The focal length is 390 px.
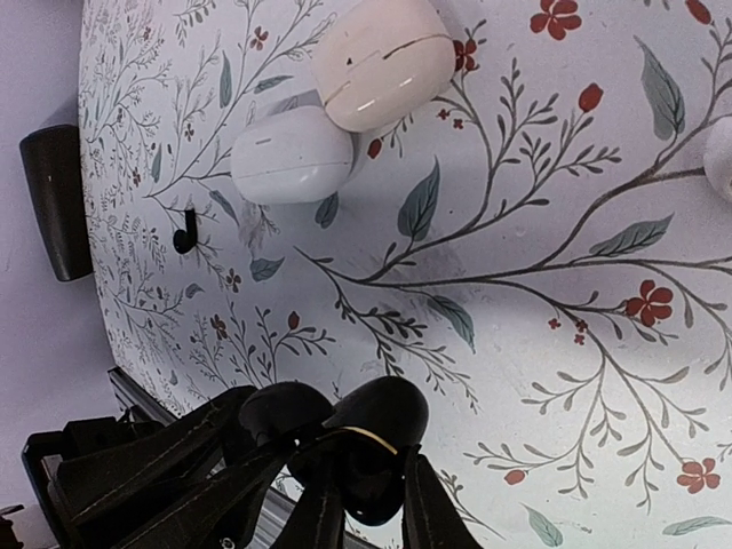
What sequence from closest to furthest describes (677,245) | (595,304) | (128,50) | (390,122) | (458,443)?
(677,245), (595,304), (390,122), (458,443), (128,50)

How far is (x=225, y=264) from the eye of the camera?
0.757 ft

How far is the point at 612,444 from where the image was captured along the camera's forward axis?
11.5cm

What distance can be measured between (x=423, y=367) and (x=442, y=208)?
6.6cm

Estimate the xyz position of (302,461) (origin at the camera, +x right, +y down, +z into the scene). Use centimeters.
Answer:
(-1.7, 4.9, 9.2)

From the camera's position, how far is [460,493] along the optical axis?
16.1 cm

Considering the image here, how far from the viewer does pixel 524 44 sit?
0.344ft

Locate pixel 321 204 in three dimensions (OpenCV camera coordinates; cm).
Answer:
(-2.0, -3.0, 17.2)

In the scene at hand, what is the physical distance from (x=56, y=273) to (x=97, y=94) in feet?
0.869

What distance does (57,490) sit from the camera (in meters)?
0.089

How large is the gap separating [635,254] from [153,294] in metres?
0.353

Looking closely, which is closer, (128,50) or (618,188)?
(618,188)

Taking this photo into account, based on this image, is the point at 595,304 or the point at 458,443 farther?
the point at 458,443

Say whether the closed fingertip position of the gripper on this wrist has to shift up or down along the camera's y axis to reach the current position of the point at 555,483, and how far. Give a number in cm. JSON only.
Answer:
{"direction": "down", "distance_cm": 3.4}

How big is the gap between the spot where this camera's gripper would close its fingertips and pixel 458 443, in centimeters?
7.7

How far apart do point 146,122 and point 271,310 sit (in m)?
0.197

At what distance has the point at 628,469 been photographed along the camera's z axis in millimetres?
112

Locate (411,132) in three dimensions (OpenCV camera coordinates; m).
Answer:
(0.016, -0.052, 0.138)

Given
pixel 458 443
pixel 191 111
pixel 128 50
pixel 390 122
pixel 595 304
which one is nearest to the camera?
pixel 595 304

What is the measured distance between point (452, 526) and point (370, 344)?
0.377 feet

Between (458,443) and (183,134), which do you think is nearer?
(458,443)

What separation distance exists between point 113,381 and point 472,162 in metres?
0.652

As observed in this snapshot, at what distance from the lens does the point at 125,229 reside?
0.336 metres

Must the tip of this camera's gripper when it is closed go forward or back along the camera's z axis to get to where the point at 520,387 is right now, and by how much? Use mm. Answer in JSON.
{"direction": "forward", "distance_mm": 41}

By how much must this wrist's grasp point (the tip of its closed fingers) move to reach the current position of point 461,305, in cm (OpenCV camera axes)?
(3.4, -4.0, 4.9)

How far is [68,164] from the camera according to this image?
402mm

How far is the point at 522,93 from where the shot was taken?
0.111m
